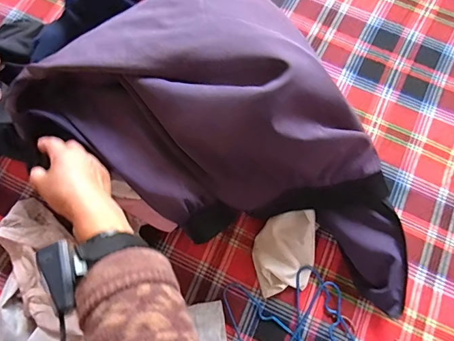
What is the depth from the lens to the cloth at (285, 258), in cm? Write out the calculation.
Opposite edges: (283, 213), (283, 291)
Physical span parallel to the image plane ≈ 12.2 cm
Apparent span = 291 − 213 = 78 px
Focal length ≈ 380 px
Distance = focal length × physical span ÷ apparent span = 380 × 12.2 ÷ 78 = 59.4 cm
